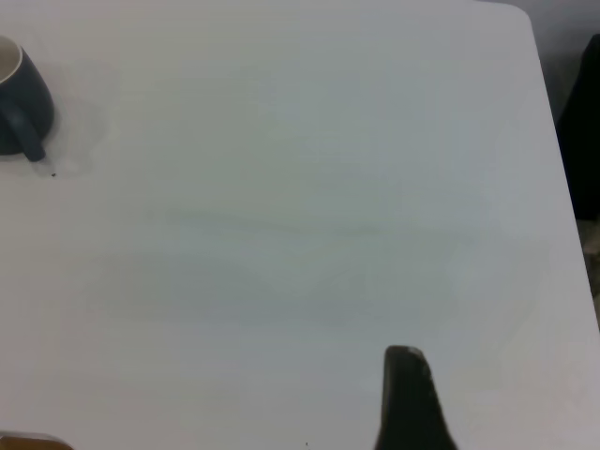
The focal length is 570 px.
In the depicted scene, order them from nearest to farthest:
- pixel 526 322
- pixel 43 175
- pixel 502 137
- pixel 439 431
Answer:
pixel 439 431
pixel 526 322
pixel 43 175
pixel 502 137

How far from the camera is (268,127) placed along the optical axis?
59.6 cm

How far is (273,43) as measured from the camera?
662 mm

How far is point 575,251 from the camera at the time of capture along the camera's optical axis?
537 mm

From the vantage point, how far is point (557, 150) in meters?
0.60

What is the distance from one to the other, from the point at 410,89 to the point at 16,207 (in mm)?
420

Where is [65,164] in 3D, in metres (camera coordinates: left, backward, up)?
(0.223, -0.558, 0.064)

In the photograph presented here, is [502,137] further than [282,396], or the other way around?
[502,137]

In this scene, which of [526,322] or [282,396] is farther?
[526,322]

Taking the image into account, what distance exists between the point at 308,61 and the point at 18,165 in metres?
0.33

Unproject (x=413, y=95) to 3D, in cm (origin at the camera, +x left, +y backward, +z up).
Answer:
(-13.1, -63.0, 14.8)

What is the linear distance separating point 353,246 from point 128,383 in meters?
0.23

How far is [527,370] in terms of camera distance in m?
0.47

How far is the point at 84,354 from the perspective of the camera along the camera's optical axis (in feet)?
1.52

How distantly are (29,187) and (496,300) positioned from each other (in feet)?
1.45

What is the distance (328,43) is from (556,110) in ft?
1.84

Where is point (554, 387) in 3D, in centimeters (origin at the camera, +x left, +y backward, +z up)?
(-21.1, -46.8, -12.9)

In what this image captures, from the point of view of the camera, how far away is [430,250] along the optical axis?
52.8 cm

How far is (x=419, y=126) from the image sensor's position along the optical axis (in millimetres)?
607

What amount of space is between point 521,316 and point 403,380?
432mm

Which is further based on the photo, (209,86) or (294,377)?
(209,86)

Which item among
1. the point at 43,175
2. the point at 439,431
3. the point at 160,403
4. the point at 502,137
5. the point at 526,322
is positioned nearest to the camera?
the point at 439,431

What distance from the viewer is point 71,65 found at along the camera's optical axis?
0.63 m
